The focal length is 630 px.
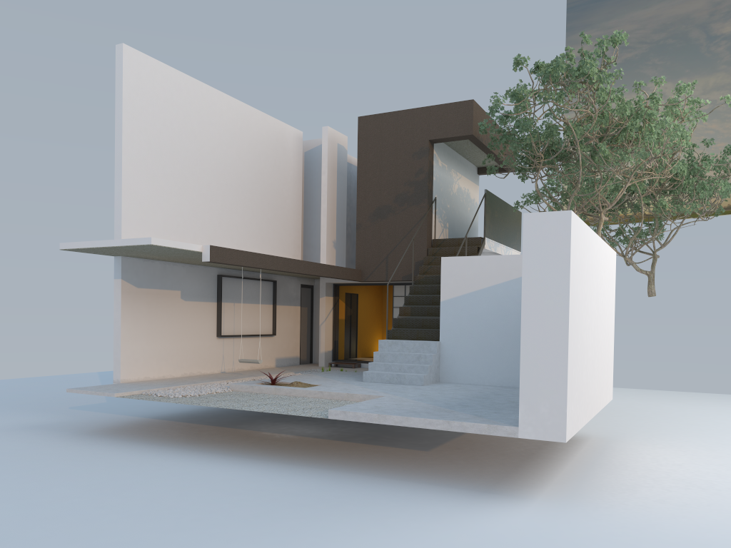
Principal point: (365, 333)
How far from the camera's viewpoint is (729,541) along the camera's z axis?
544 centimetres

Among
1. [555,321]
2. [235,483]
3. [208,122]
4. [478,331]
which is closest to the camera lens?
[555,321]

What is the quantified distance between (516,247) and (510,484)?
9.81m

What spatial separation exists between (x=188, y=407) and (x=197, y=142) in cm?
531

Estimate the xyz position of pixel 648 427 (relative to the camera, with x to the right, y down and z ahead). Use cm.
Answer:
(508, 169, 1131)

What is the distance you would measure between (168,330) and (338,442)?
4348 millimetres

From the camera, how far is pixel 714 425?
11671 mm

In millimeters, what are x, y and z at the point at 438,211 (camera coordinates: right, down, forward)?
(1656, -2762, 14266)

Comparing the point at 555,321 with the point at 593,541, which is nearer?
the point at 593,541

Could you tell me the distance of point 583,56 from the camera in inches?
386

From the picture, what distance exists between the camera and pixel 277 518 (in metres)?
5.86

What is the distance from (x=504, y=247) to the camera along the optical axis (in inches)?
590

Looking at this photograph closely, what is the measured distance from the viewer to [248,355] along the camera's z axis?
45.8ft

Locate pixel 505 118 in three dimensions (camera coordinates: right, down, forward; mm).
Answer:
(2686, -4135, 12130)

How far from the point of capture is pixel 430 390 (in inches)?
392

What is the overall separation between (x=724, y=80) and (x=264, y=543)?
22.5m

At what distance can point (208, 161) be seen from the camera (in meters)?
12.7

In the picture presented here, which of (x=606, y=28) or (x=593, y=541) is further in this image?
(x=606, y=28)

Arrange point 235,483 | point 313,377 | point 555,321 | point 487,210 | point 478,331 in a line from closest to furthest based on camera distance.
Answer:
point 555,321, point 235,483, point 478,331, point 313,377, point 487,210

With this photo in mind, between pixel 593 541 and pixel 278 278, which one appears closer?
pixel 593 541

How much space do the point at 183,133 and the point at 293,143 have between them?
3.77m

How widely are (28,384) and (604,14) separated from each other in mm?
23059

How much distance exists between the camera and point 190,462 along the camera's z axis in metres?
8.03
